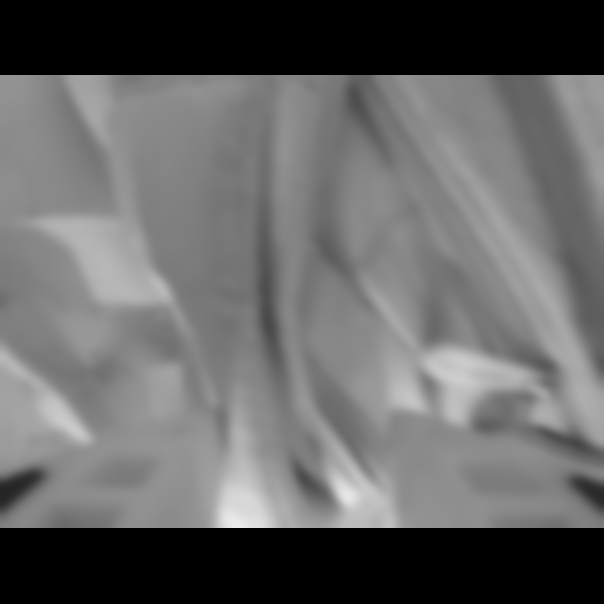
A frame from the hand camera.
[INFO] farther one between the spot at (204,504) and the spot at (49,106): the spot at (49,106)
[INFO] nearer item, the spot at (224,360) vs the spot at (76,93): the spot at (224,360)
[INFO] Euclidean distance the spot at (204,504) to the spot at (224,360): 0.029 m
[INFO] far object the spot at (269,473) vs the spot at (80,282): the spot at (80,282)
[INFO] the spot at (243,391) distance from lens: 0.092 m
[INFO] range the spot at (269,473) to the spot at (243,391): 0.022 m
